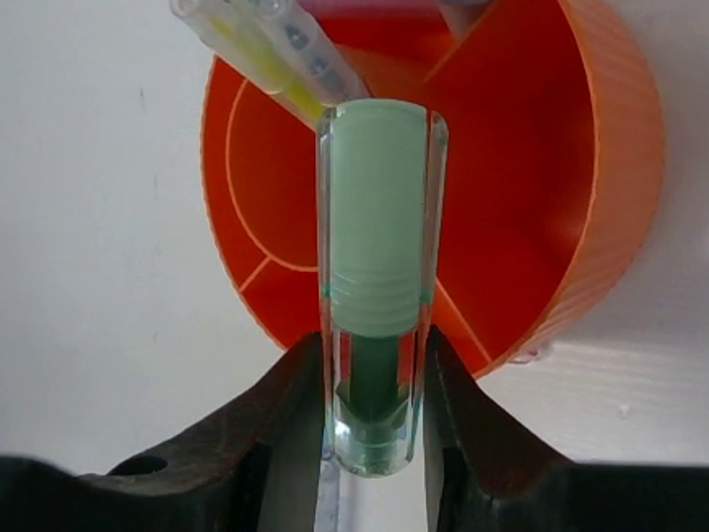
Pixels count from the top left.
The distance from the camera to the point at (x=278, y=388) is eleven centimetres.
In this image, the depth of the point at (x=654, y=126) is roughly nineteen centimetres.
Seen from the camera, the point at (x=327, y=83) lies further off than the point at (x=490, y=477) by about seven centimetres.
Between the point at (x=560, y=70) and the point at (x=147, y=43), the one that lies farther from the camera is the point at (x=147, y=43).
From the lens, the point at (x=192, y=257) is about forty-one centimetres away.
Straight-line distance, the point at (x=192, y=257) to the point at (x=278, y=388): thirty-one centimetres.
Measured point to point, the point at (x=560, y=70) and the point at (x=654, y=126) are four centimetres apart.
